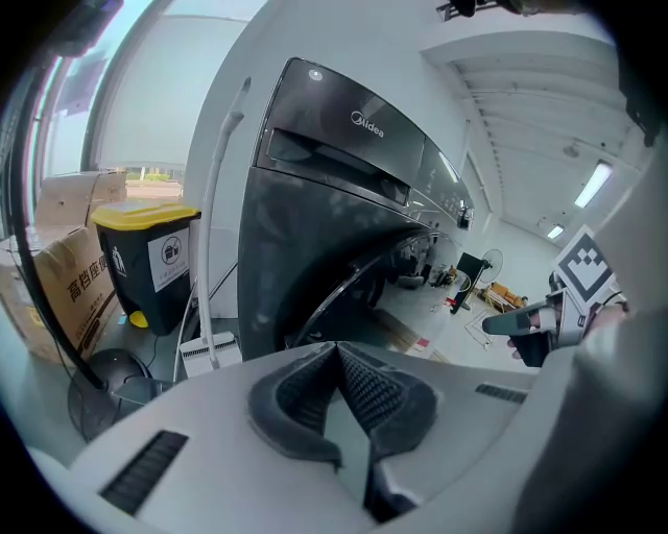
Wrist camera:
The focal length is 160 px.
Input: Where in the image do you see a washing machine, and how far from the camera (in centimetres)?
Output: column 334, row 199, 16.5 centimetres
